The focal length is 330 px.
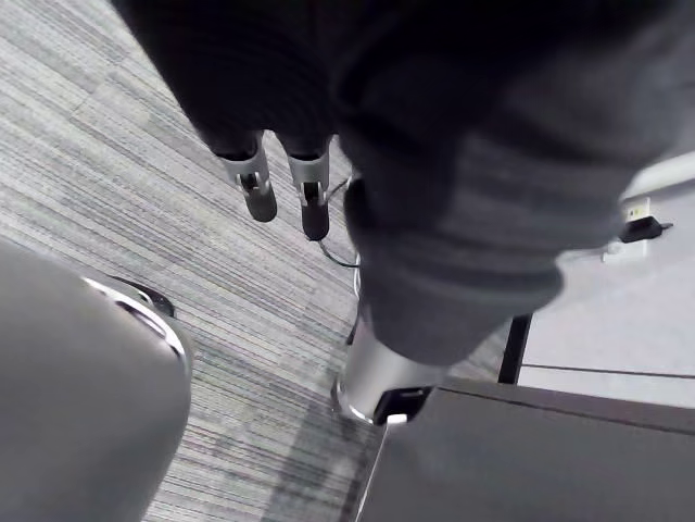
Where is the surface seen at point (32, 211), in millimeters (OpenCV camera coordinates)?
(-480, -90, 482)

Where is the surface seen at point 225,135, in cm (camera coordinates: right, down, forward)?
(-3.7, -3.8, 9.2)

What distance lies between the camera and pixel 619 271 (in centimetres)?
78.4

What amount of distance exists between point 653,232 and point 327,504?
92.7cm

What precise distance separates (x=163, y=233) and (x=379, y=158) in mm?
601

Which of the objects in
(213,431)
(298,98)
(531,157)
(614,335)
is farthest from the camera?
(614,335)

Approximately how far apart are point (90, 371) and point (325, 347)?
572 mm

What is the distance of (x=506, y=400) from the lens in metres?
0.335

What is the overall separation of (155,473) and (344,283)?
0.581 m

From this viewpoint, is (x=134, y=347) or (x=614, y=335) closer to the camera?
(x=134, y=347)

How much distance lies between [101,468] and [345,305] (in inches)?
23.63

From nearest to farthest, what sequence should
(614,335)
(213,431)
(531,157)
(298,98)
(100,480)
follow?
1. (531,157)
2. (298,98)
3. (100,480)
4. (213,431)
5. (614,335)

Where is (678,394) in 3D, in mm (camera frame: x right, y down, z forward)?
(585, 221, 589)

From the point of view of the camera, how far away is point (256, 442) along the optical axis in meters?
0.587

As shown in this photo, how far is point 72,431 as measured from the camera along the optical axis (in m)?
0.103

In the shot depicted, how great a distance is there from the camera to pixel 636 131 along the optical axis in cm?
4.7

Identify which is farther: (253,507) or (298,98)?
(253,507)

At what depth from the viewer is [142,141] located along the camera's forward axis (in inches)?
22.19

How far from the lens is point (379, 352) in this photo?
0.313 feet

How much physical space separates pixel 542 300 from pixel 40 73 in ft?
2.521

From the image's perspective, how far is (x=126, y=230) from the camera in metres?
0.535

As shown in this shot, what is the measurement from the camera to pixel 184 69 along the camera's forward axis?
0.067 m
